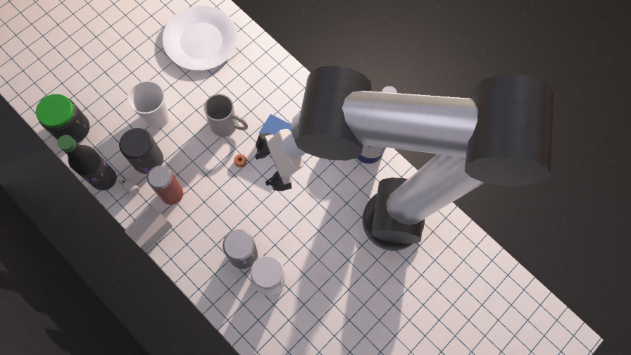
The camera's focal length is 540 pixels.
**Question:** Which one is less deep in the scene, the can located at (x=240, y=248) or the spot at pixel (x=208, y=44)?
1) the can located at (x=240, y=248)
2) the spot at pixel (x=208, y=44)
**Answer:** 1

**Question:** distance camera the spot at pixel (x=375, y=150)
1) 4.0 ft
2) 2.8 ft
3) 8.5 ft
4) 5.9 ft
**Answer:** 1

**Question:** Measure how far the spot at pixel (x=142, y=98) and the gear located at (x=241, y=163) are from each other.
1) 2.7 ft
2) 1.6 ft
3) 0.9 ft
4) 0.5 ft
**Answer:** 3

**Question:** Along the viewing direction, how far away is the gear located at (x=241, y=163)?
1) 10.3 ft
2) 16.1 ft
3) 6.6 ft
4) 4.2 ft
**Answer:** 4

